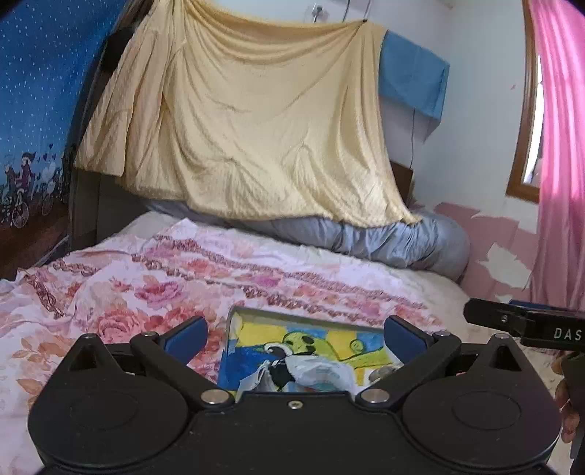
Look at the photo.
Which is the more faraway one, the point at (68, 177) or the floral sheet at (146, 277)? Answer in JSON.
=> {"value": "point at (68, 177)"}
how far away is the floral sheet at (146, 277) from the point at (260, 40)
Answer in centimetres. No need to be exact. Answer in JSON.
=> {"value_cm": 143}
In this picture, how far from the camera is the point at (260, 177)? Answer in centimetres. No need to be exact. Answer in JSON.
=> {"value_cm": 109}
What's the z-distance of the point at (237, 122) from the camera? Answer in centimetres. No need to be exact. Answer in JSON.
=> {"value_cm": 116}
